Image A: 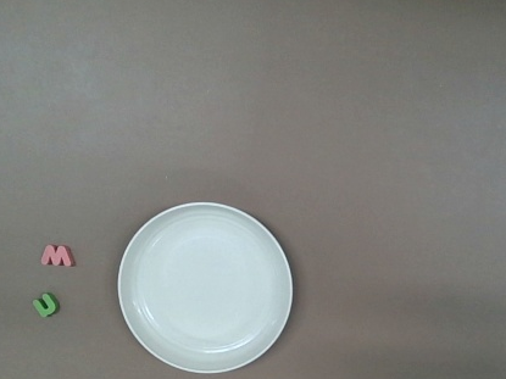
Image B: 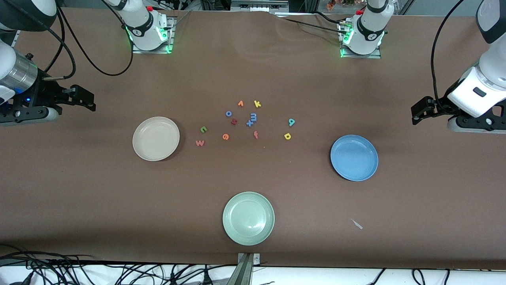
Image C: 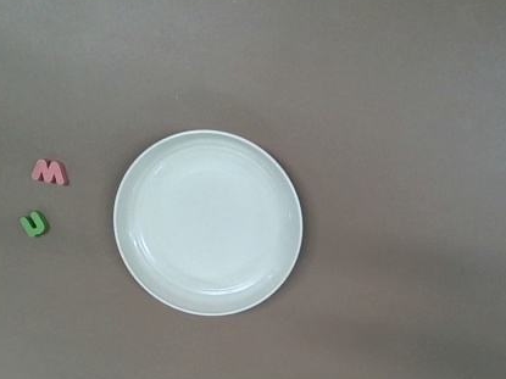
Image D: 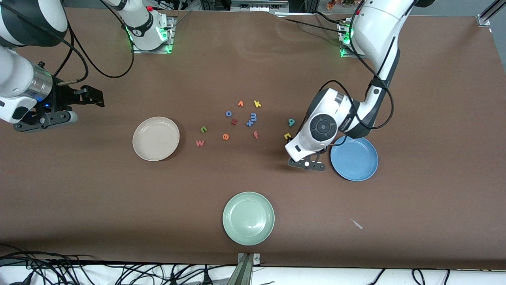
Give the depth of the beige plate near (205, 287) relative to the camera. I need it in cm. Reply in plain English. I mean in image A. That's 55.6 cm.
